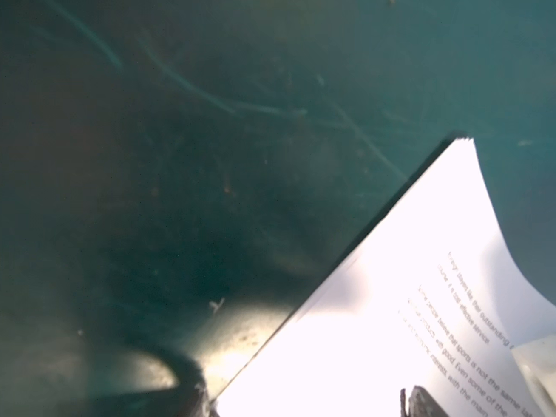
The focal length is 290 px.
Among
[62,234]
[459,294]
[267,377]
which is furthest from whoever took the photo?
[459,294]

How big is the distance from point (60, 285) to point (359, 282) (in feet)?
0.291

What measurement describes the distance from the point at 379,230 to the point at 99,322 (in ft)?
0.294

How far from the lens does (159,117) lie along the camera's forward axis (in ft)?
0.244

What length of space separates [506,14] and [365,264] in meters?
0.097

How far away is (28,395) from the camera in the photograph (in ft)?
0.256

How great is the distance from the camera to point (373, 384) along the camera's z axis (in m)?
0.114

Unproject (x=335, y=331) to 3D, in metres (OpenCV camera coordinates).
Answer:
(0.022, 0.044, 0.104)

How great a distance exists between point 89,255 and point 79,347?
0.081ft

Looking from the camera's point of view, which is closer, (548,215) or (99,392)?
(99,392)

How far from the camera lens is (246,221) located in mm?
86

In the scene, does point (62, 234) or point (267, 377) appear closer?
point (62, 234)

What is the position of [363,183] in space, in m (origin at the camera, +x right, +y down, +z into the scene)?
(0.029, -0.007, 0.095)

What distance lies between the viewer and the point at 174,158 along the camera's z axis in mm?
77

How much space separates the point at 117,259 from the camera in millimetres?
78

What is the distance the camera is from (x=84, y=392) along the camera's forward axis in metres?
0.082

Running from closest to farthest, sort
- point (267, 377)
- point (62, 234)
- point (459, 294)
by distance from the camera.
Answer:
1. point (62, 234)
2. point (267, 377)
3. point (459, 294)

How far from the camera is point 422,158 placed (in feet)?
0.328

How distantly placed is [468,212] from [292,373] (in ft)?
0.309

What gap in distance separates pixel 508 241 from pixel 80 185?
16.6cm

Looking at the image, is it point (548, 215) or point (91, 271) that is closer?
point (91, 271)

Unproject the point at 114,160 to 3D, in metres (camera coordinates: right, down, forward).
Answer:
(-0.038, -0.010, 0.074)

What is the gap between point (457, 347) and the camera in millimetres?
127
